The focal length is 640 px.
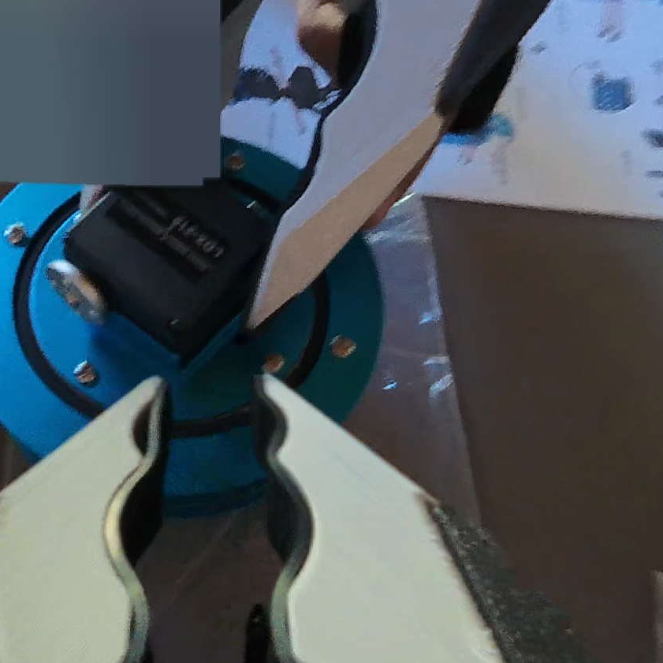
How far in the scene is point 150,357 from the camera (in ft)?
0.540

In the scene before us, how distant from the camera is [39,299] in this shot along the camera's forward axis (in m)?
0.171

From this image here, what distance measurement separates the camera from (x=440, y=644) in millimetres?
71

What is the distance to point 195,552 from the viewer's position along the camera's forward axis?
214 mm

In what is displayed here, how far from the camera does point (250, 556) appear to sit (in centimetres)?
21.7

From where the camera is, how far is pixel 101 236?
0.155 meters

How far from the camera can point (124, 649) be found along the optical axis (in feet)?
0.210

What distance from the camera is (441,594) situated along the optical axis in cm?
7.9
